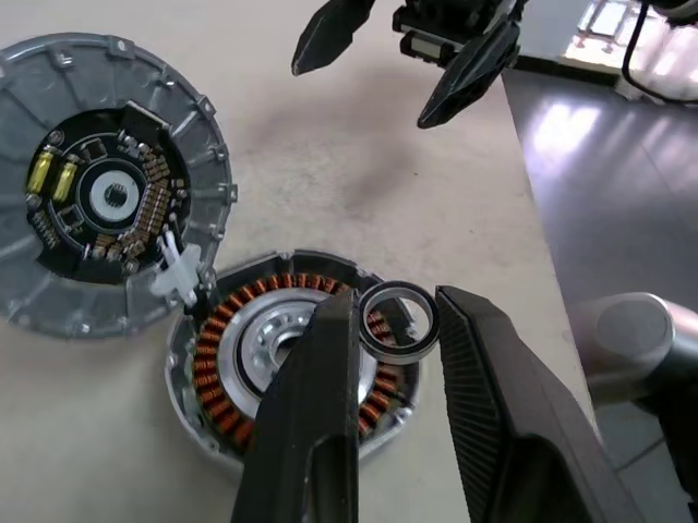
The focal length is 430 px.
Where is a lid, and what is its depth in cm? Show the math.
Position in the image: (115, 153)
Edge pixels: (118, 37), (118, 335)
Span in the image = 335 − 37 = 298 px
Real span ≈ 8.9 cm
Distance = focal length × real span / span in the image = 430 × 8.9 / 298 = 12.8 cm
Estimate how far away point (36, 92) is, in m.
0.106
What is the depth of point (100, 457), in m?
0.152
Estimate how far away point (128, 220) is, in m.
0.139
